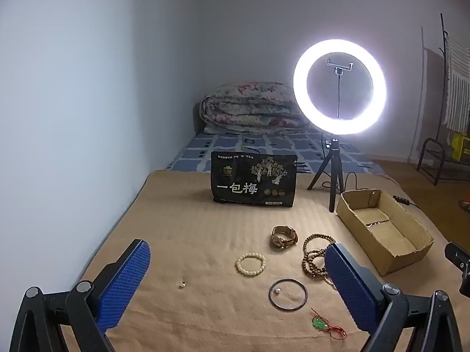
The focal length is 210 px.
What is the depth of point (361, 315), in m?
0.062
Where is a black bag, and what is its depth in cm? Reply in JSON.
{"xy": [248, 178], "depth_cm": 58.3}
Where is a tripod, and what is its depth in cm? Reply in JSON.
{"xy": [334, 157], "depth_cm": 55.9}
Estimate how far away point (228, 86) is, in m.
1.230
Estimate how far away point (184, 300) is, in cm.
33.2
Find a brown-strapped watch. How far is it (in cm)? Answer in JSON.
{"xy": [277, 241], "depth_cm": 45.1}
